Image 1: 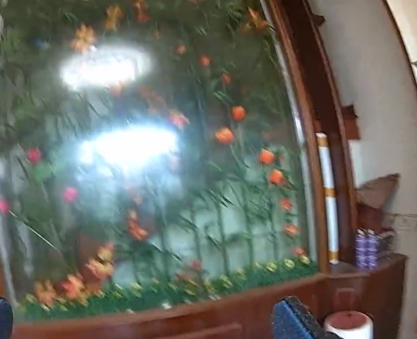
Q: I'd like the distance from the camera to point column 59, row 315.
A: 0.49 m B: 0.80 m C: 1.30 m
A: C
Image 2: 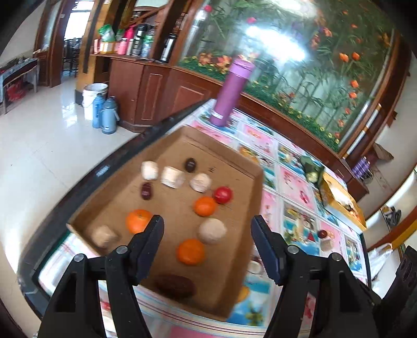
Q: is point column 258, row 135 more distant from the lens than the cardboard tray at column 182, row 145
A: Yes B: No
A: A
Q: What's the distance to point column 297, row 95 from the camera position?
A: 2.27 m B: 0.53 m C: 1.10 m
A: C
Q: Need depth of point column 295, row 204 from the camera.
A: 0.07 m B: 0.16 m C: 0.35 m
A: C
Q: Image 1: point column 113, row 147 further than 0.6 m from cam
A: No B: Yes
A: B
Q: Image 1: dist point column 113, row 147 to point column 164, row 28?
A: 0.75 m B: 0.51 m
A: A
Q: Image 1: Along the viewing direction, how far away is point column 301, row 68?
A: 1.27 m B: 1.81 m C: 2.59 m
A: B
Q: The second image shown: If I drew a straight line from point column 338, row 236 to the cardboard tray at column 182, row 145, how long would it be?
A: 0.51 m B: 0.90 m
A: A
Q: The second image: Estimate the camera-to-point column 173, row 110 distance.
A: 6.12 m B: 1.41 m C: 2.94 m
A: B
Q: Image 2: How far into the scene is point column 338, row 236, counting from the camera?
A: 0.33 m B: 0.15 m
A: A
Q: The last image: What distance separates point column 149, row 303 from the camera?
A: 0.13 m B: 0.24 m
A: A
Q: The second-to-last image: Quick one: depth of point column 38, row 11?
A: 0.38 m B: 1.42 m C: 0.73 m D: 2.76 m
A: B
